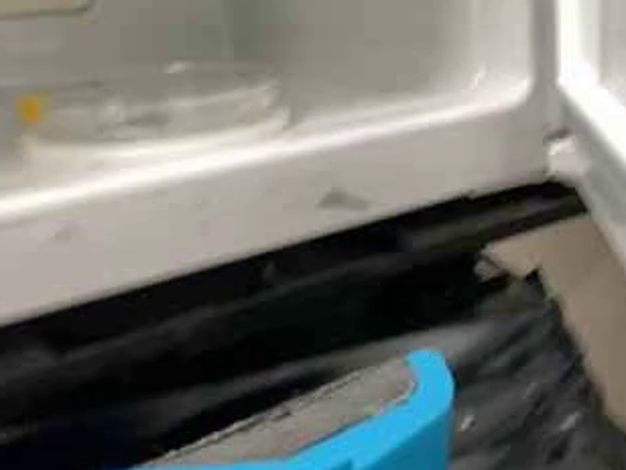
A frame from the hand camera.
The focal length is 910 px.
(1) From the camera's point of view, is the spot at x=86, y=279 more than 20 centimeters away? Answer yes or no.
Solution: Yes
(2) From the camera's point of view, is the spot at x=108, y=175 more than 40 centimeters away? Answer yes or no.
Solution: No
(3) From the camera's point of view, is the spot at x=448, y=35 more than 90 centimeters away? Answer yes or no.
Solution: No
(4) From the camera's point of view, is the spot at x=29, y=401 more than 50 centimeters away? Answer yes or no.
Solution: No
